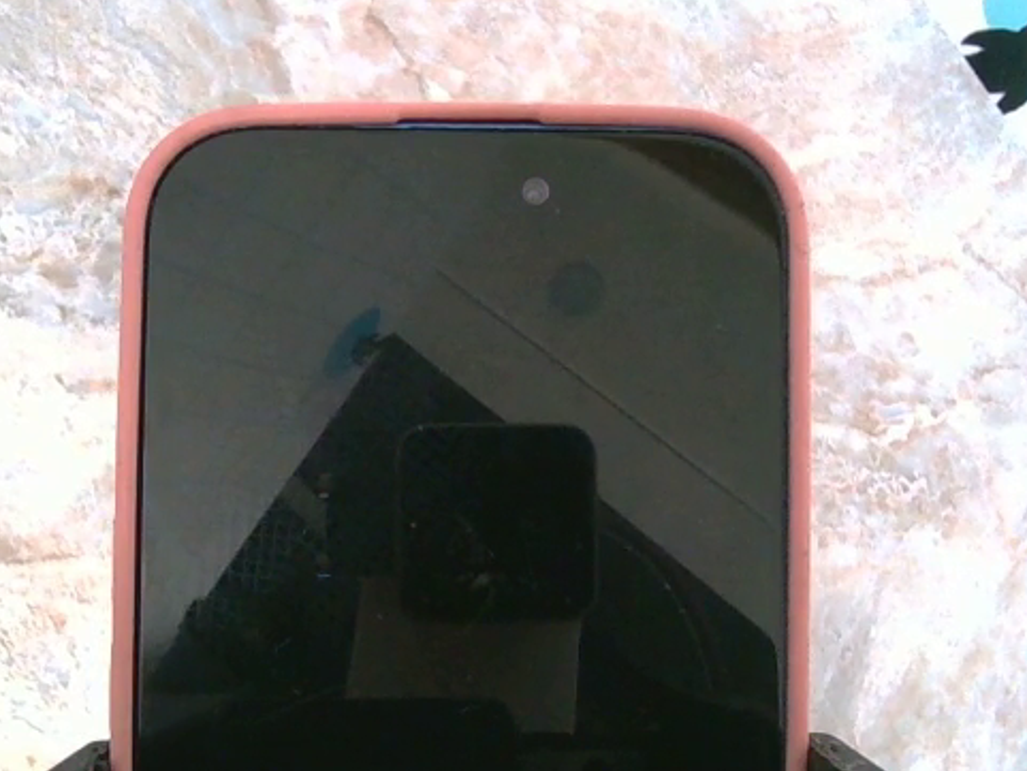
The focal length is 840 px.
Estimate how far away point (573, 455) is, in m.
0.088
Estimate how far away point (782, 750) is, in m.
0.088
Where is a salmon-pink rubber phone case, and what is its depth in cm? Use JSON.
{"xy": [355, 114], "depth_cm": 8.9}
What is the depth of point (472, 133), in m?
0.089
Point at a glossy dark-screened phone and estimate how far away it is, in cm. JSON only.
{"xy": [464, 552], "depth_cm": 8.8}
